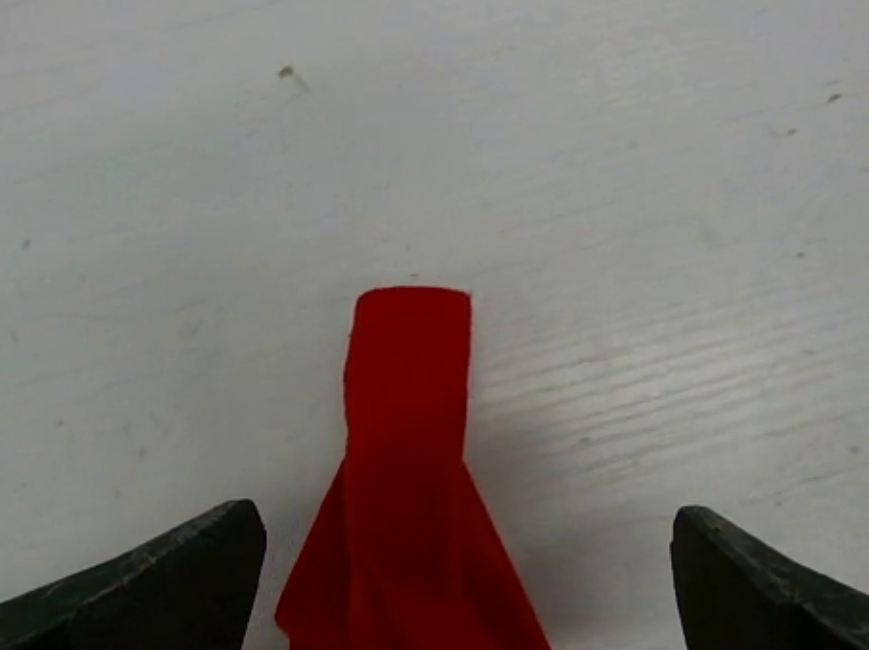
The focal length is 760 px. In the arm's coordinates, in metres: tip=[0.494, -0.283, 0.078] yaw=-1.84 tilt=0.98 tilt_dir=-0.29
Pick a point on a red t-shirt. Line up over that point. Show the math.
Red t-shirt: at (409, 603)
Going straight down, the gripper lands at: (467, 519)
Error right in the picture: about -0.012 m
Error up in the picture: about -0.019 m
Picture right, in the arm's axes = (cos(yaw), sin(yaw)) = (cos(-1.84), sin(-1.84)) = (-0.266, -0.964)
Picture up, in the arm's axes = (-sin(yaw), cos(yaw)) = (0.964, -0.266)
Move = error right * picture right + error up * picture up = -0.012 * (-0.266, -0.964) + (-0.019) * (0.964, -0.266) = (-0.015, 0.017) m
Target = tip + move = (0.494, -0.283) + (-0.015, 0.017) = (0.479, -0.266) m
Length of the move = sqrt((-0.015)^2 + 0.017^2) = 0.023 m
Already lined up (within 0.02 m)? 0.023 >= 0.02, so no
